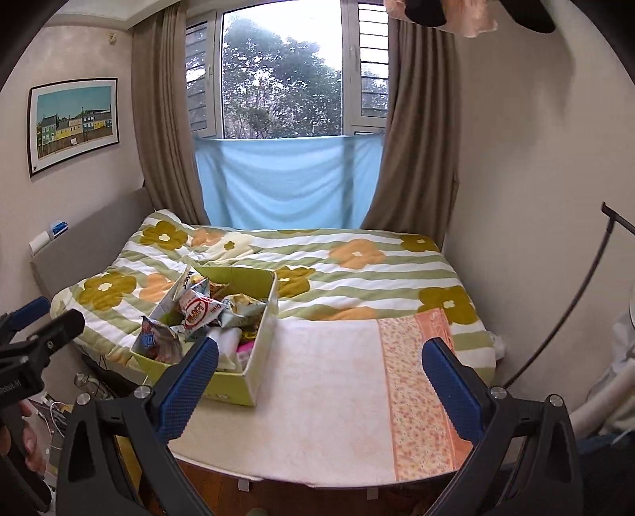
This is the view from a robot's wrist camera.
lens-to-point x=216, y=384 distance - 393 millimetres.
distance from camera to point x=287, y=231 - 1573 millimetres.
real distance point x=287, y=231 to point x=406, y=330 - 1133 millimetres.
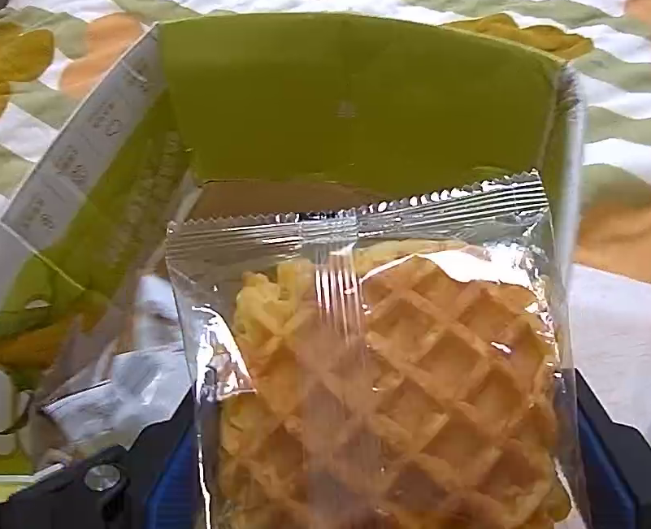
lens-to-point x=388, y=333 distance - 107 millimetres.
distance from camera to point x=31, y=449 - 267 millimetres.
real distance point x=466, y=367 to point x=79, y=310 - 273 millimetres.
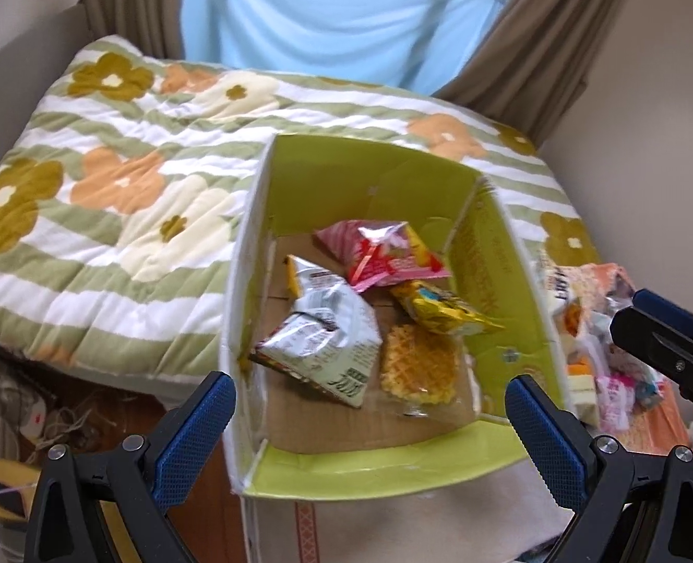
lens-to-point x=601, y=213 distance - 1024 millimetres.
distance from camera to point x=302, y=68 - 1261 millimetres.
real distance point x=601, y=213 to point x=105, y=244 - 1707 millimetres.
